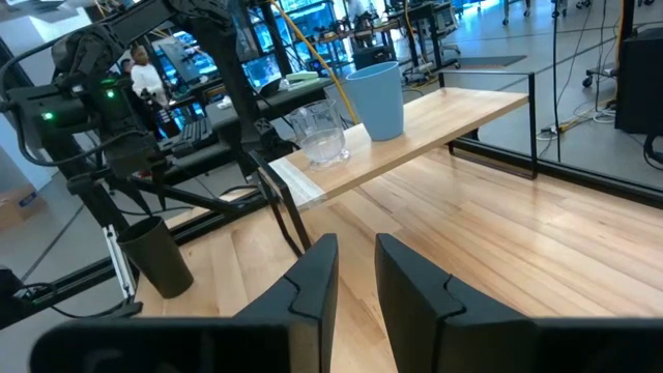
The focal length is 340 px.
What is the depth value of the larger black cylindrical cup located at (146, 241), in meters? around 0.528 meters
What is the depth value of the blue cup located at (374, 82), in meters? around 0.474 meters
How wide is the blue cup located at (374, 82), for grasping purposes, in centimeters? around 7.0 centimeters
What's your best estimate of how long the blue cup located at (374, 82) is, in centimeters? around 11.7 centimeters
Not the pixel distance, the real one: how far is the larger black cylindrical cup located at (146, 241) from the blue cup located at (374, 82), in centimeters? around 42.7 centimeters
